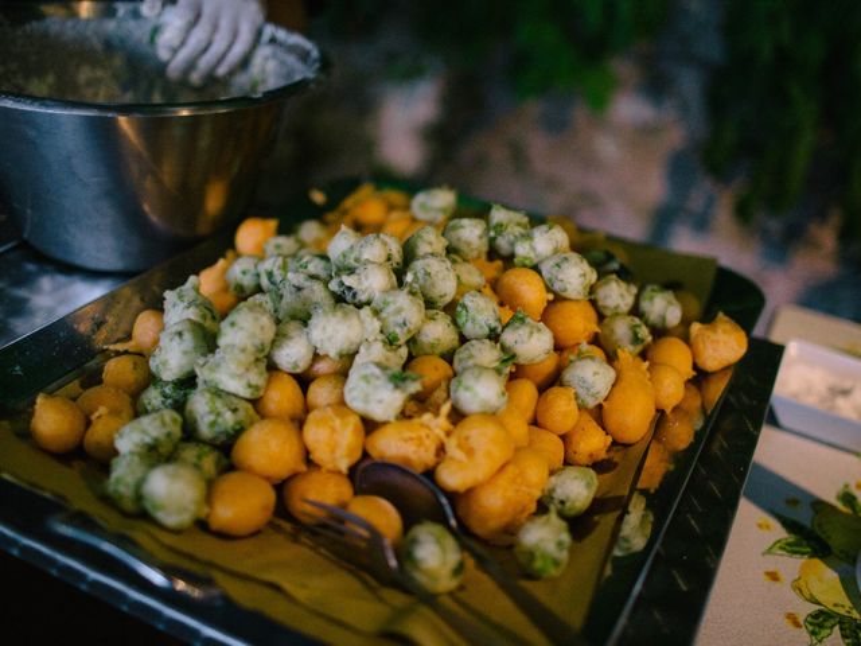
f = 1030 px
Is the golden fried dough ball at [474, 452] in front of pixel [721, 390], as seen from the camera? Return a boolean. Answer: True
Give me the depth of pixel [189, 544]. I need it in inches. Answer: 20.9 inches
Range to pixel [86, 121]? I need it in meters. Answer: 0.656 meters
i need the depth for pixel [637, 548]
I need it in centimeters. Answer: 56.2 centimeters
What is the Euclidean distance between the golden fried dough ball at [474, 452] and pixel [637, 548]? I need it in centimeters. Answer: 10.5 centimeters
